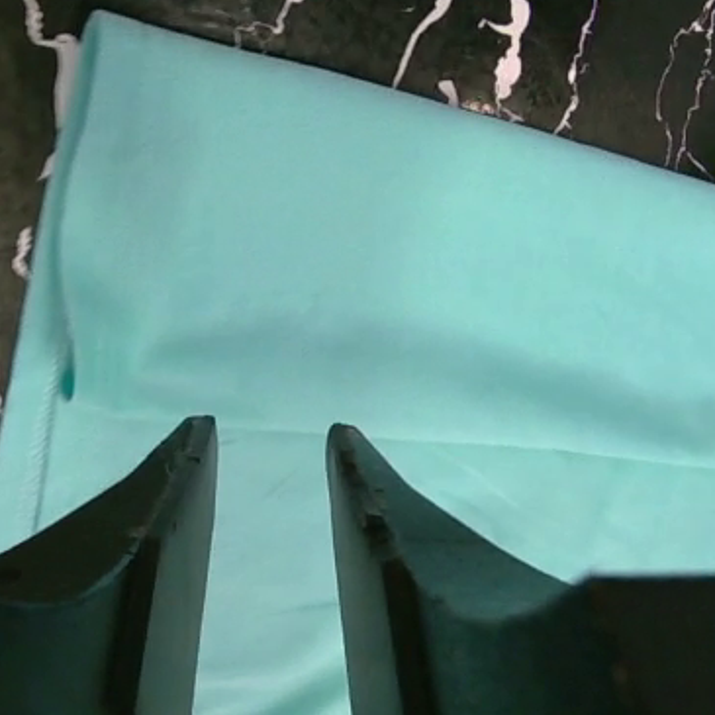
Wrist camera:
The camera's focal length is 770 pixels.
> Report the distance the teal cloth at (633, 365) lies ahead of the fingertips along the gripper's heading.
4.0 in
> The teal cloth, left or right of the fingertips, and how much?
right: 5.4 in
